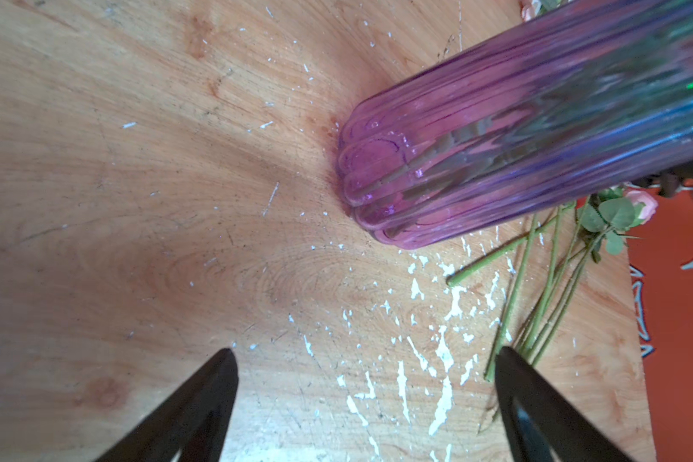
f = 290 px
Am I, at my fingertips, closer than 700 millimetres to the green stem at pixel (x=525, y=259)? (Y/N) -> Y
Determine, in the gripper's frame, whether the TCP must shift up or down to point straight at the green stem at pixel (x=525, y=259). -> down
